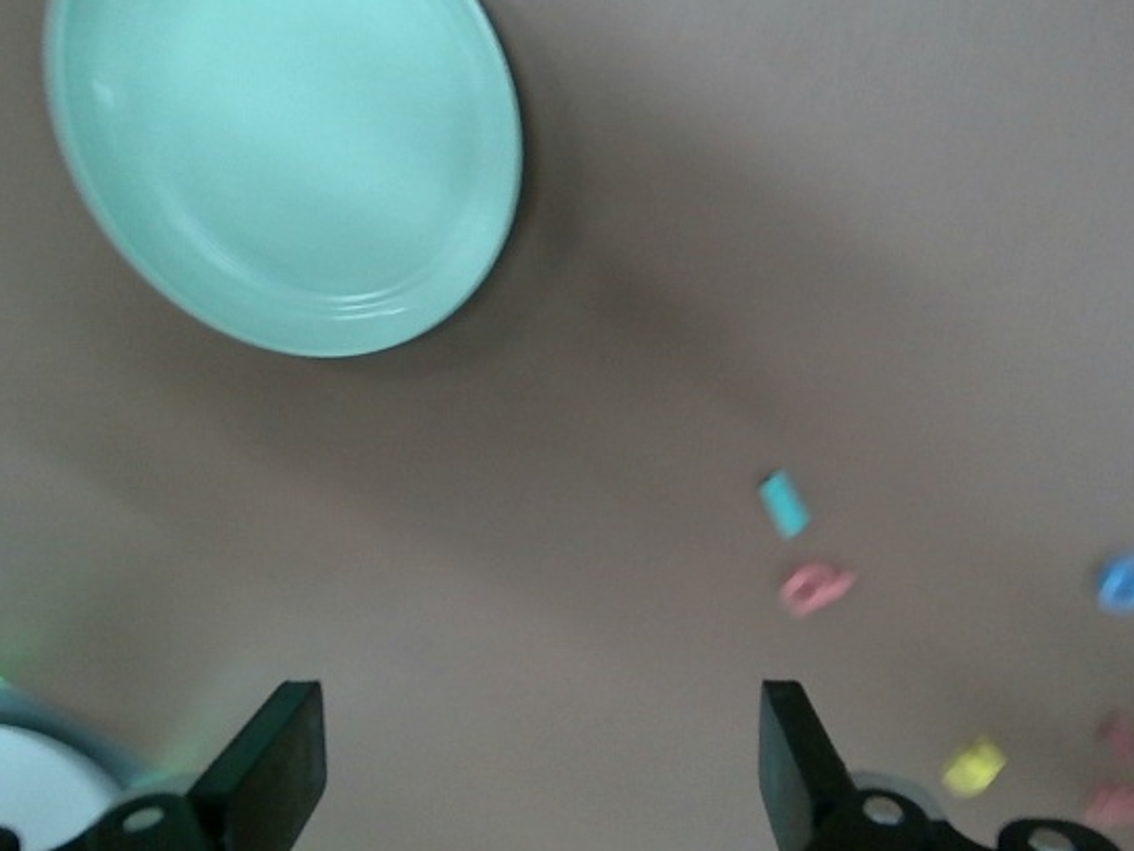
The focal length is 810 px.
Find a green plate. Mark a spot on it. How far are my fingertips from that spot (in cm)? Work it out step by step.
Where the fingertips would meet: at (542, 703), depth ≈ 16.4 cm
Green plate: at (279, 82), depth ≈ 34.7 cm
Forward = object depth − fingertip depth = 34.7 − 16.4 = 18.3 cm
Right of the fingertips ≈ -12.5 cm
Down from the fingertips ≈ -19.9 cm
Straight-line distance = √(forward² + right² + down²) = √(18.3² + (-12.5)² + (-19.9)²) = 29.8 cm
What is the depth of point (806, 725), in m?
0.132
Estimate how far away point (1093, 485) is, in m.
0.395
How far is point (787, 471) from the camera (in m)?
0.409
